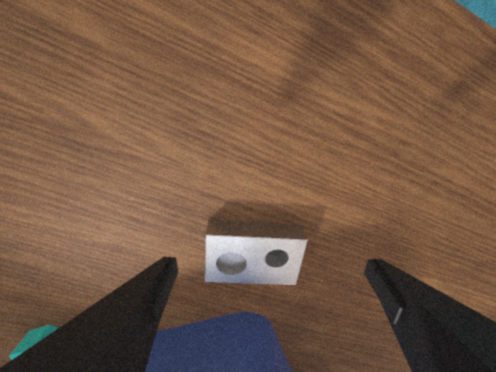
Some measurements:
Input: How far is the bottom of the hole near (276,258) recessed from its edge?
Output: 1 cm.
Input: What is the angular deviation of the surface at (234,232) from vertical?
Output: 2 deg.
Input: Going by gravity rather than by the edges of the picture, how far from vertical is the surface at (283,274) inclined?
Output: 90 deg.
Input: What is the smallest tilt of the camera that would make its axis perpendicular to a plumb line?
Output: 64 deg.
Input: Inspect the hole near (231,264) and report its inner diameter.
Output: 2 cm.
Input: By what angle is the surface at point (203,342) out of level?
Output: 90 deg.
